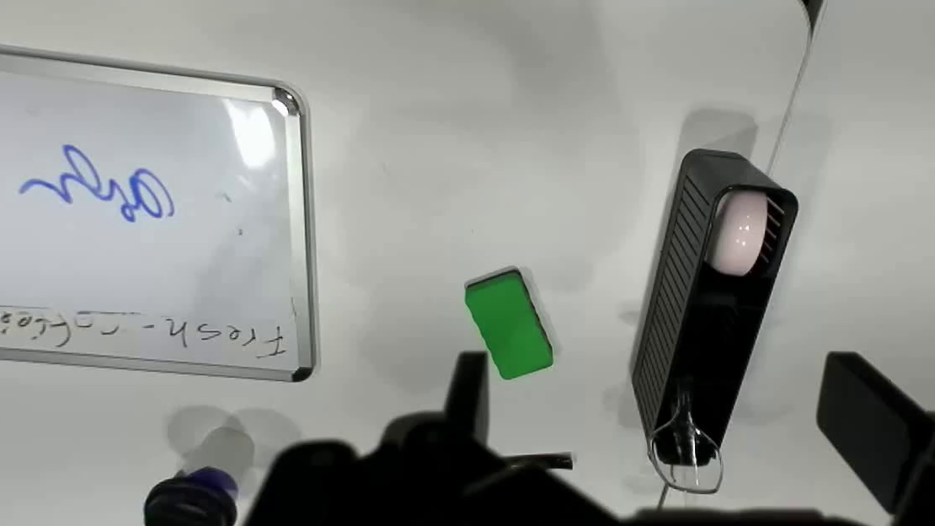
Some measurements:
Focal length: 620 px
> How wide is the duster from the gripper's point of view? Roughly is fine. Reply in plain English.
Best guess: 0.06m.
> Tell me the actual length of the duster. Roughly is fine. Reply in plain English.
I'd say 0.11m.
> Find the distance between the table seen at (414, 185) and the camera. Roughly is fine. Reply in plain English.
0.53m, roughly.
